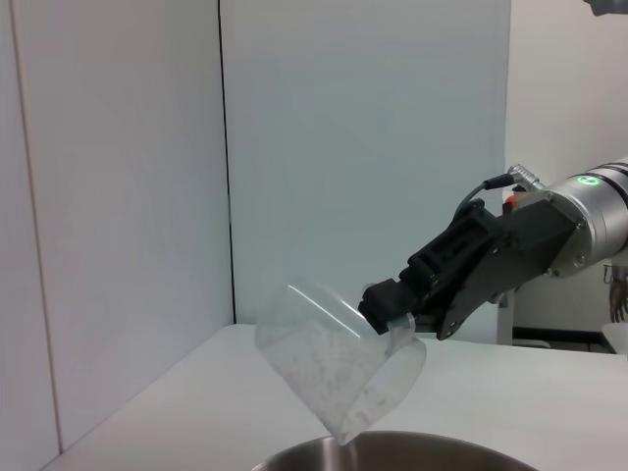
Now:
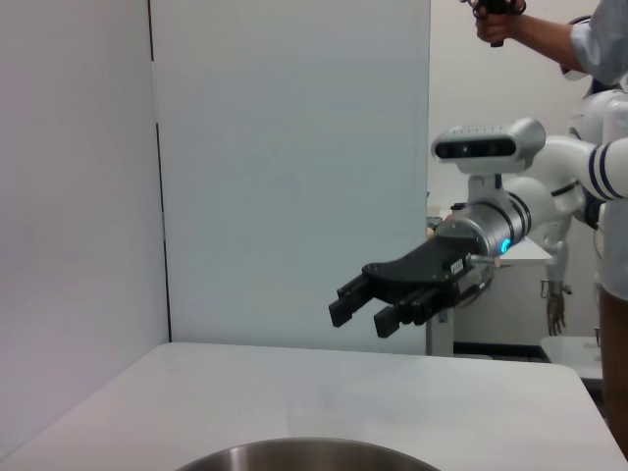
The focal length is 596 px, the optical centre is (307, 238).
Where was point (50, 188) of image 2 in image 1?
[125, 172]
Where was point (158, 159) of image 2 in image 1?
[224, 142]
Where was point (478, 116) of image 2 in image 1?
[541, 93]
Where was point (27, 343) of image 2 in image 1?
[105, 325]
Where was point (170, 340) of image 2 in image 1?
[234, 321]
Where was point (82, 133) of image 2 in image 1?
[155, 117]
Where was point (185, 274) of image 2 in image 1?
[250, 257]
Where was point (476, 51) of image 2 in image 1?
[540, 25]
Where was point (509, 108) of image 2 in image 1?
[575, 84]
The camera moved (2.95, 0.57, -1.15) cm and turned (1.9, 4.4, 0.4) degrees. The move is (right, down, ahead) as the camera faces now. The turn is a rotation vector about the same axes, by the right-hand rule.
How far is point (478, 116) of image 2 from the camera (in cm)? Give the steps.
Match in image 1: (541, 93)
Lens distortion: small
With the camera's turn undone = (541, 93) rotated by (-1.9, -4.4, -0.4) degrees = (487, 116)
Disparity in x = 487 - 478 = 9 px, too small to triangulate
Depth ≈ 249.3 cm
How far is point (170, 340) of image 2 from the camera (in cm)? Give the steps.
Match in image 1: (234, 321)
Lens distortion: small
With the camera's turn undone = (234, 321) rotated by (-1.9, -4.4, -0.4) degrees = (187, 343)
Disparity in x = 187 - 170 = 17 px
Pixels from centre = 187 - 307 = -120 px
Depth = (focal length × move right - pixels from centre × move ahead) / disparity = (596 × 2.95 - (-120) × (-1.15)) / 17 = (1758.2 - 138) / 17 = 1620.2 / 17 = 95.3 cm
